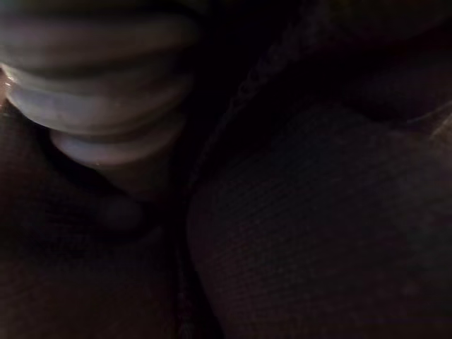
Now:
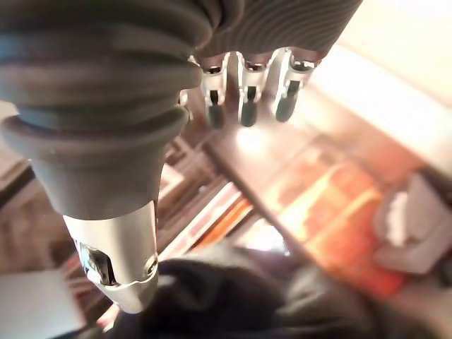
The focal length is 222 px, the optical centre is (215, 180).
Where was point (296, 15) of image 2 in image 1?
moved
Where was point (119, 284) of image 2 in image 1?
moved
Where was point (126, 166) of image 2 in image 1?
on the gripper
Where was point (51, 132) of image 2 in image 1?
moved
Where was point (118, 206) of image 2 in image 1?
moved
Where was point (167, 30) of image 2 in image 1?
on the gripper
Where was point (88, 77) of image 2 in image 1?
moved
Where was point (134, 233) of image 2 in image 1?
moved
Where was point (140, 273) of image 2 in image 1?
moved
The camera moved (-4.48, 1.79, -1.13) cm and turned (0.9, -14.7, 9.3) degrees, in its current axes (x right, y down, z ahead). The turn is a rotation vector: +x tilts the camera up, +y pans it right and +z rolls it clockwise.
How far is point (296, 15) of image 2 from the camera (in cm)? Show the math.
Match in image 1: it moved, so can't triangulate
Depth ≈ 7.4 cm
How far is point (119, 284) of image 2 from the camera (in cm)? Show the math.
Match in image 1: it moved, so can't triangulate
Depth ≈ 8.9 cm
